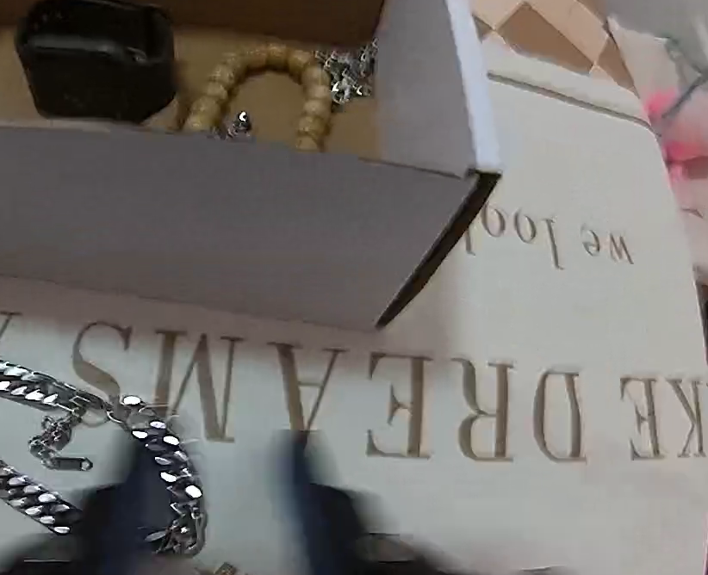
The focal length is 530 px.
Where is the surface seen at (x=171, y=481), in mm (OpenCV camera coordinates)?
(-42, 47, 117)

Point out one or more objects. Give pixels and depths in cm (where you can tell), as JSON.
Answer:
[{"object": "wooden bead bracelet", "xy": [265, 87]}, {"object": "open white cardboard box", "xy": [118, 209], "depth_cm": 9.5}, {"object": "thin silver chain", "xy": [351, 65]}, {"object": "black smartwatch", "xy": [96, 58], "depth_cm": 12.7}]

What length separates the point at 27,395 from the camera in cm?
11.6

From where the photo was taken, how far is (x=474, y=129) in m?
0.089

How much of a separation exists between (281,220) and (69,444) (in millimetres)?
79

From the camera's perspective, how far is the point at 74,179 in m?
0.086

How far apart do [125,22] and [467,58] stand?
127 mm

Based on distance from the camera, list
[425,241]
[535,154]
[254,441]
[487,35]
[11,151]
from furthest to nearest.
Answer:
[487,35], [535,154], [254,441], [425,241], [11,151]

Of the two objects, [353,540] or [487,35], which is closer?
[353,540]

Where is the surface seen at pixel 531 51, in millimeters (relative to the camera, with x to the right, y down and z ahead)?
(91, -111, 228)

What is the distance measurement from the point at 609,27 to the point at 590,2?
2.2cm

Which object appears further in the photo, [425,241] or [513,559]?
[513,559]

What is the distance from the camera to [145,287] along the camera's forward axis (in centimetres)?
12.8

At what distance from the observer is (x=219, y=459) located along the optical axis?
0.405 ft

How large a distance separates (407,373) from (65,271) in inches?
3.78

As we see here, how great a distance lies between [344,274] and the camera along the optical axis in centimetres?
11.7

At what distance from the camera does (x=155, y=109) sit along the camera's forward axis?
0.489 ft

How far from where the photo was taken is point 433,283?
0.522ft
